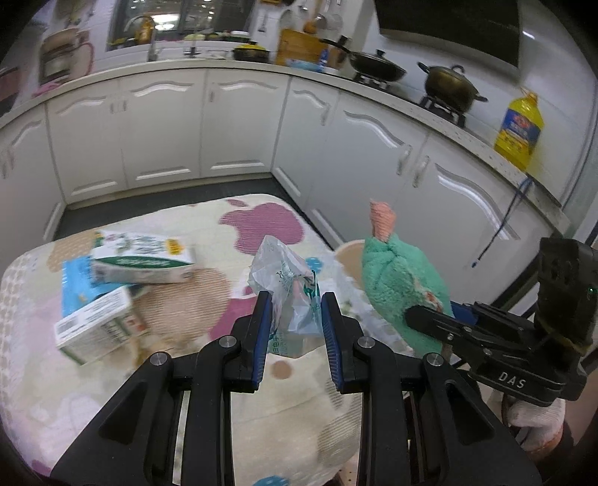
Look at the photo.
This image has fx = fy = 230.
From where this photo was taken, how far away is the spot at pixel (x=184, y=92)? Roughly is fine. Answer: 86 centimetres
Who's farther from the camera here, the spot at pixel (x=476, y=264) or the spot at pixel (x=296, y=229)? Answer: The spot at pixel (x=476, y=264)
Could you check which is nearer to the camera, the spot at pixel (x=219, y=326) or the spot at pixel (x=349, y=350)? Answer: The spot at pixel (x=349, y=350)
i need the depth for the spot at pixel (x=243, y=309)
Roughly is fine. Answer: 25 centimetres
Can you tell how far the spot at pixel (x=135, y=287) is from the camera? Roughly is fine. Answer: 23 centimetres
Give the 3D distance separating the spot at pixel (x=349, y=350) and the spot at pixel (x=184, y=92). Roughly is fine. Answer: 125 centimetres
